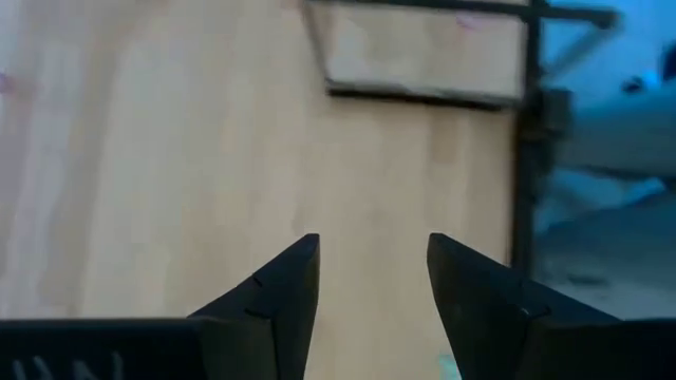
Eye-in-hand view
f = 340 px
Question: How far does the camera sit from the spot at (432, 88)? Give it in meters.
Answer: About 0.348 meters

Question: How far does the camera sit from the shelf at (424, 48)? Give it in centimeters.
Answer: About 35.2 centimeters

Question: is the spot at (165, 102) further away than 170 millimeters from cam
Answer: Yes

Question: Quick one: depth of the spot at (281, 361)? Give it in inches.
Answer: About 2.9 inches

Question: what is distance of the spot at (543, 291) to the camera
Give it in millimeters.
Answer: About 69 millimeters

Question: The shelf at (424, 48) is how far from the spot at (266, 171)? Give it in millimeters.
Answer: About 216 millimeters

